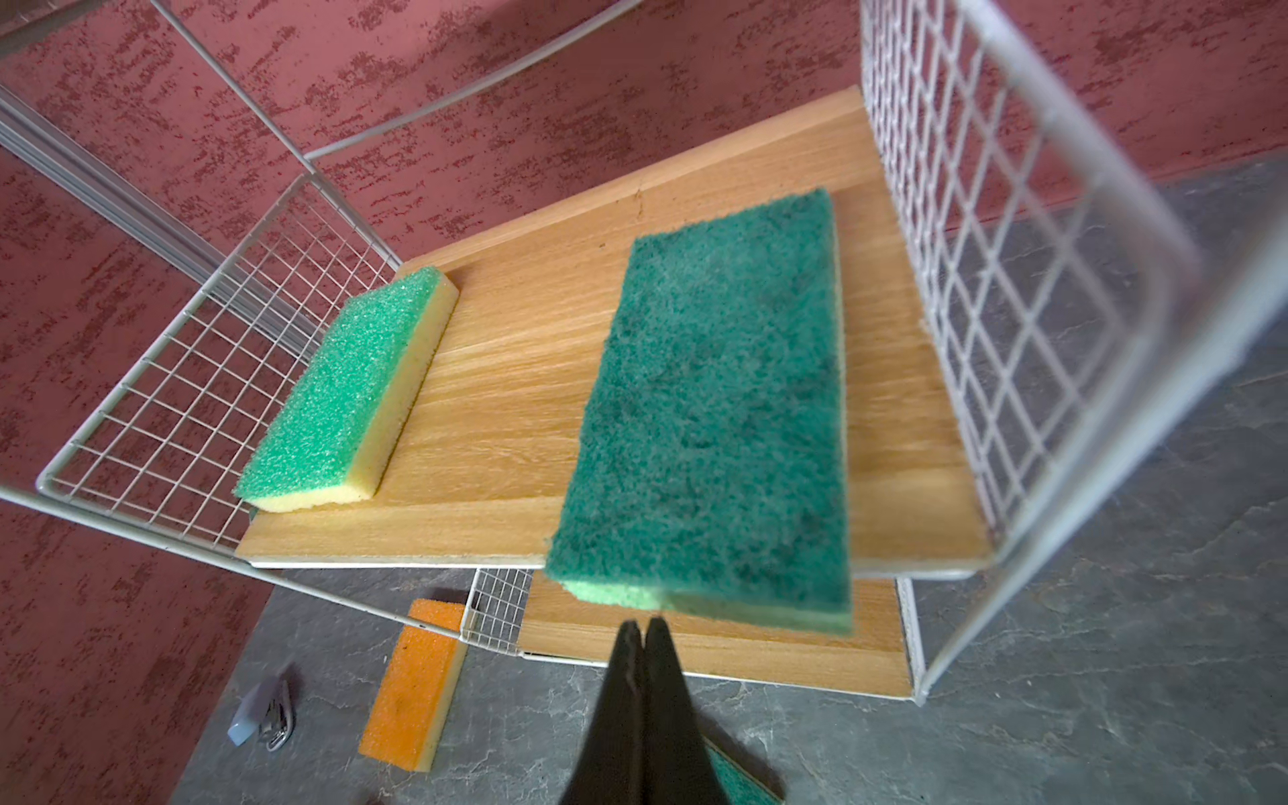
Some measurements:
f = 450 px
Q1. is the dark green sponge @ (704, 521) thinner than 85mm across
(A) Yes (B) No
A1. A

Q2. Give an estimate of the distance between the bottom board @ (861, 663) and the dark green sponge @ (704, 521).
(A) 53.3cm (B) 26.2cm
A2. B

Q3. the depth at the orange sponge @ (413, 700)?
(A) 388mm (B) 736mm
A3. A

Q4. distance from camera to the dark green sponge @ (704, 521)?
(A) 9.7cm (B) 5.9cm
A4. A

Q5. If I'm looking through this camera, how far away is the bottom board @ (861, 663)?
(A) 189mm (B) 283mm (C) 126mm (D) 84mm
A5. B

